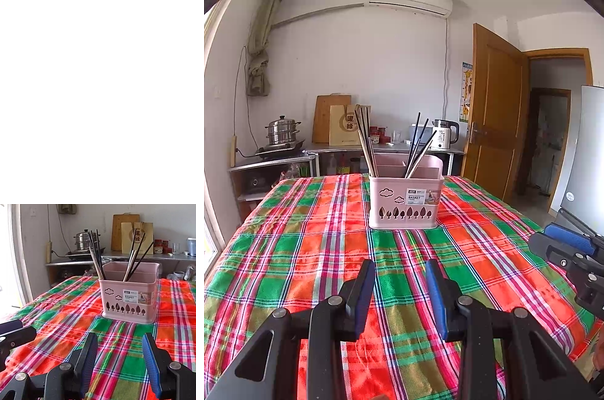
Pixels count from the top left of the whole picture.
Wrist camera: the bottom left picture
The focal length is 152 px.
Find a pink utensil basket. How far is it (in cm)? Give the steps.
Position in the image: (129, 297)
Edges: (100, 291), (157, 293)
Span in the image = √((157 - 100)² + (293 - 291)²) = 57 px
Actual span ≈ 14.5 cm
Depth = focal length · actual span / span in the image = 152 · 14.5 / 57 = 38.7 cm
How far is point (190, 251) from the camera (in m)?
1.365
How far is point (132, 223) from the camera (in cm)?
131.9
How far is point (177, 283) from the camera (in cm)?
64.1
